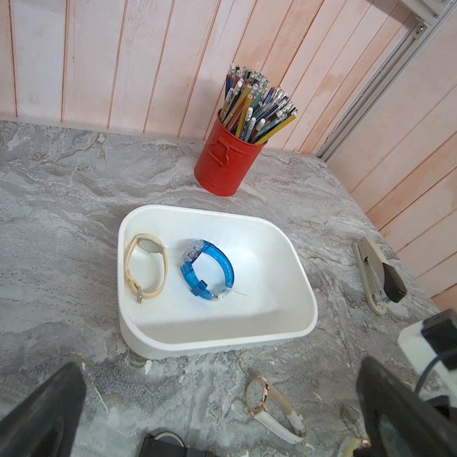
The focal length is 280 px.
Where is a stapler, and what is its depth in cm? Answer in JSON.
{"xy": [377, 271], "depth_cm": 51.3}
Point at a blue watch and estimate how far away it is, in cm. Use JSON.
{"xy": [200, 247], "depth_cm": 36.4}
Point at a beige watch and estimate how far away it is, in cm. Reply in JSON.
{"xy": [148, 242], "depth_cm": 35.4}
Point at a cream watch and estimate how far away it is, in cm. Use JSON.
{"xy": [261, 392], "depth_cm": 29.8}
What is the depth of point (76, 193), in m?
0.383
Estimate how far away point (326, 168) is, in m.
0.769
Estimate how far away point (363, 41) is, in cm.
62.8
